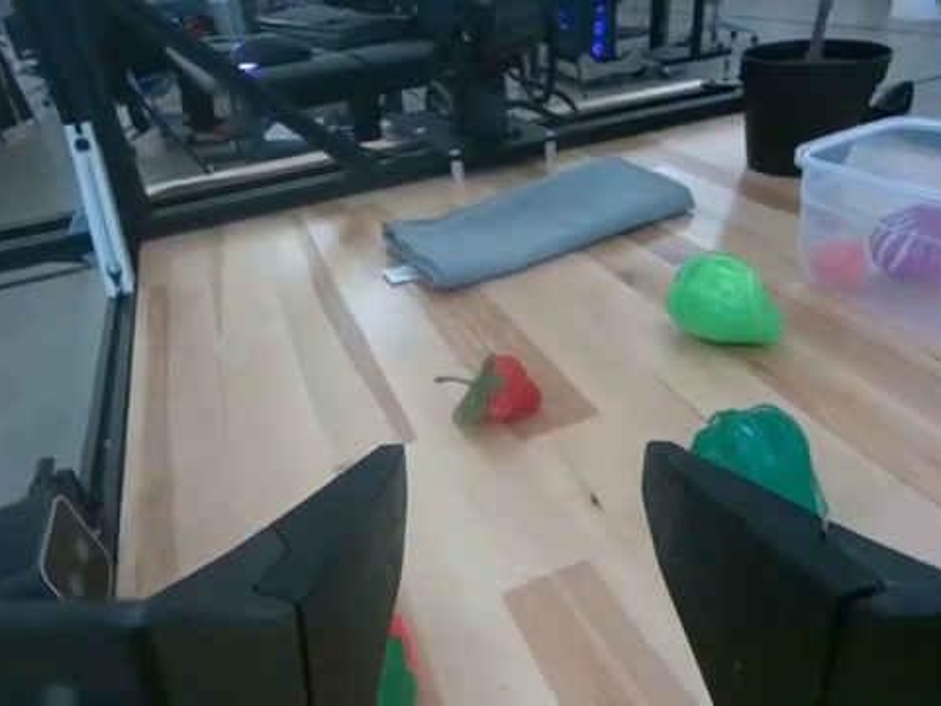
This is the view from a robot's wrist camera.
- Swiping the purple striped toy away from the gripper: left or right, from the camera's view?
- right
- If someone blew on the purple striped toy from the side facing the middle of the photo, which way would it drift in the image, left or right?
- right
